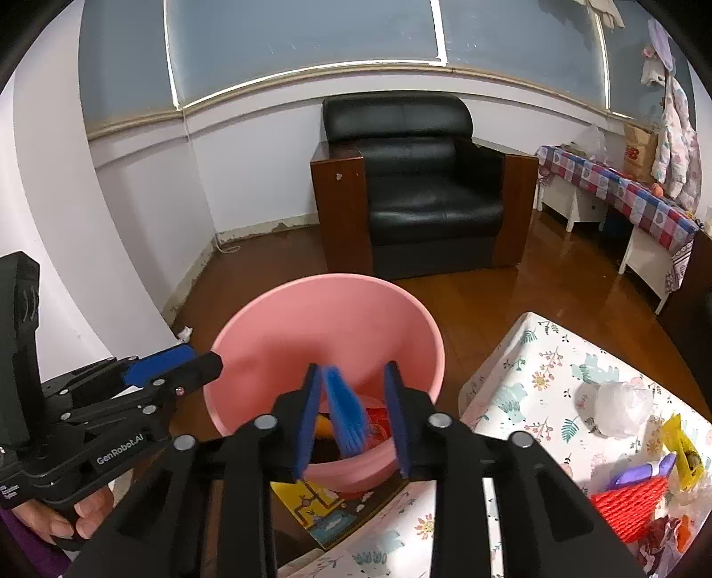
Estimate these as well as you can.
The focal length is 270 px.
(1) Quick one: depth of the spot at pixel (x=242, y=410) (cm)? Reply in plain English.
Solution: Depth: 25.6 centimeters.
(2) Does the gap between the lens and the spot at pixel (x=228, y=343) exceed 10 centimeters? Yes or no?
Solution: yes
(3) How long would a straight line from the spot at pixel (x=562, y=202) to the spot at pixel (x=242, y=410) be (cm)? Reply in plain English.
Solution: About 208.4 centimeters.
